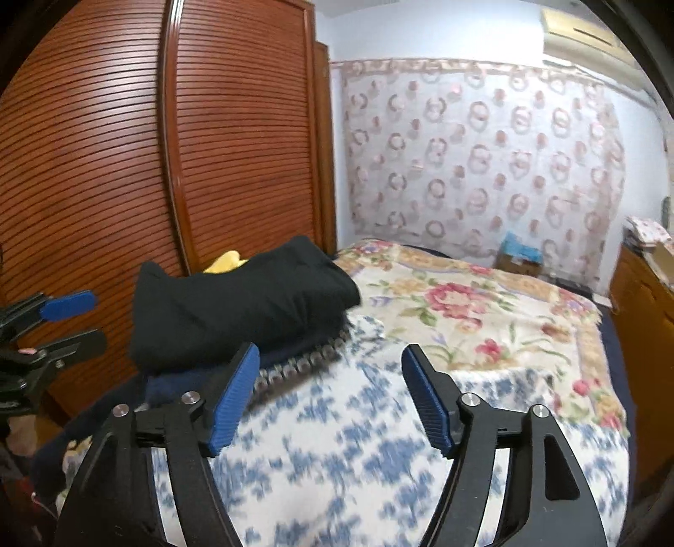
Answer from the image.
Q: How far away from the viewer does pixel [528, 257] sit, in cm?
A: 138.1 centimeters
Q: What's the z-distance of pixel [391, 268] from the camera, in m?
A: 1.220 meters
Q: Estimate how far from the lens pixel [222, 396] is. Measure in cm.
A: 7.3 centimeters
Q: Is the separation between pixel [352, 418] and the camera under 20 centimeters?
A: No
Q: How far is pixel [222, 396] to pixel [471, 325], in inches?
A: 36.4 inches
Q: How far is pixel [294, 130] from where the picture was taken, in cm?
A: 100.4 centimeters
